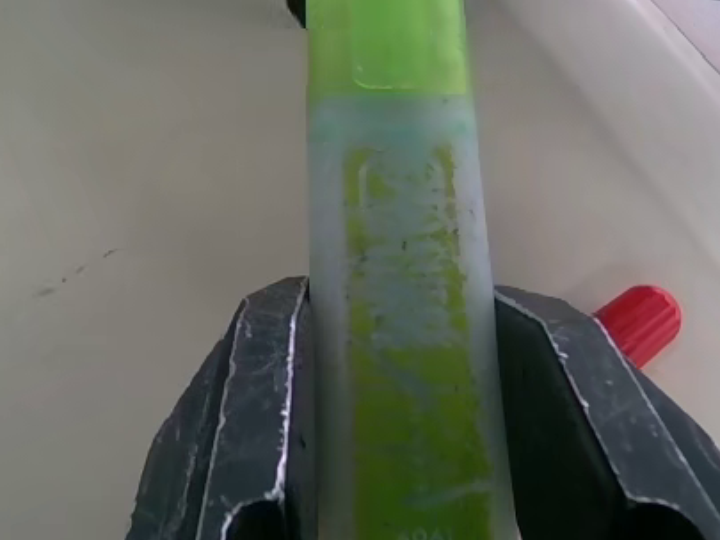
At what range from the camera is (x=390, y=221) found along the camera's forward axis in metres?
0.087

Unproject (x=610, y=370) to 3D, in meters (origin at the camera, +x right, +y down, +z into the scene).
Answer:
(0.025, 0.010, 0.070)

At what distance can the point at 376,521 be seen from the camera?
0.259ft

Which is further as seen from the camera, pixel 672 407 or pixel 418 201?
pixel 418 201

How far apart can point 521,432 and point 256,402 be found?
3.0cm

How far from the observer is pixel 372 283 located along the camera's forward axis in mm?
85

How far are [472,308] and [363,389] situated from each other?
16mm

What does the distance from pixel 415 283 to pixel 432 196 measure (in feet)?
0.039

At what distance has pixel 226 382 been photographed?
69 millimetres

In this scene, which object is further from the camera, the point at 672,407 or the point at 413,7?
the point at 413,7

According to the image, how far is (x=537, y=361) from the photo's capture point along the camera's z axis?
75mm

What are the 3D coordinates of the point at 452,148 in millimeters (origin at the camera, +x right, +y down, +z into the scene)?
(12, -16, 91)

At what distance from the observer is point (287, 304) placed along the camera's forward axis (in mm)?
84

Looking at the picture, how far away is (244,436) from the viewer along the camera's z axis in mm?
63

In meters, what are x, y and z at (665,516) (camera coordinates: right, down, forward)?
(0.025, 0.020, 0.060)

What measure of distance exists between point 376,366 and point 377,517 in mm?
16

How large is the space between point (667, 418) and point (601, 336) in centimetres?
1.2

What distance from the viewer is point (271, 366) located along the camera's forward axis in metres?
0.072

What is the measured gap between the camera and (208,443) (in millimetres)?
63
